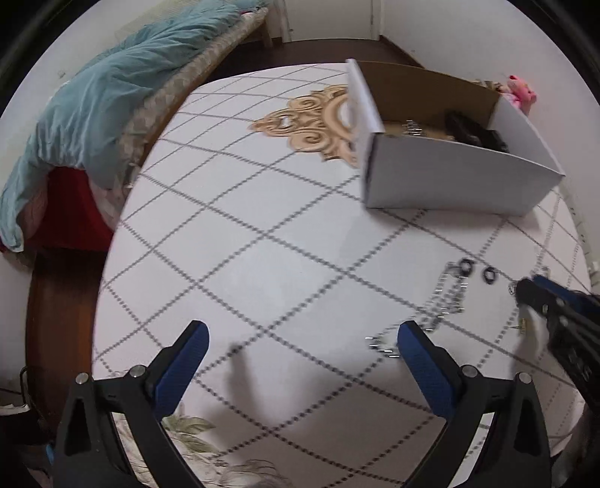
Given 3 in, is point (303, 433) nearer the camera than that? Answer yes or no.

no

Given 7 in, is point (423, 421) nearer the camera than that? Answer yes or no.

yes

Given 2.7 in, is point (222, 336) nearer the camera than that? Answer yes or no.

no

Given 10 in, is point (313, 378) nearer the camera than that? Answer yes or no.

yes

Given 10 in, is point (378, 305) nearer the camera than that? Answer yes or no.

yes

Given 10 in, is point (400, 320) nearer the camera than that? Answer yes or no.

yes

